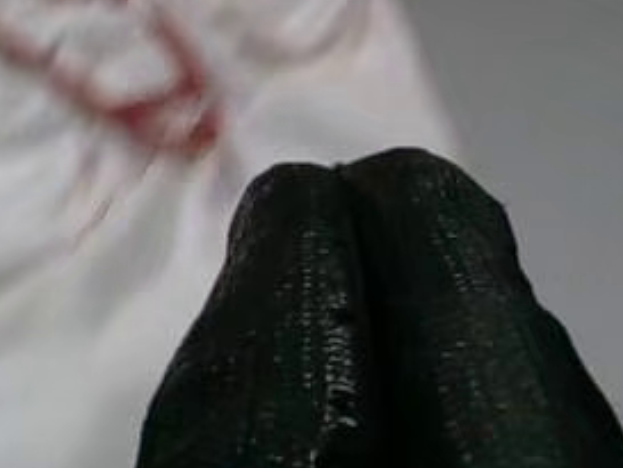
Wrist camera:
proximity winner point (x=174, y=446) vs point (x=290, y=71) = point (x=174, y=446)
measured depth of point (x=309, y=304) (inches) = 2.7
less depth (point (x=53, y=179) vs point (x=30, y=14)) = point (x=53, y=179)
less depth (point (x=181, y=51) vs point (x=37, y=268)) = point (x=37, y=268)
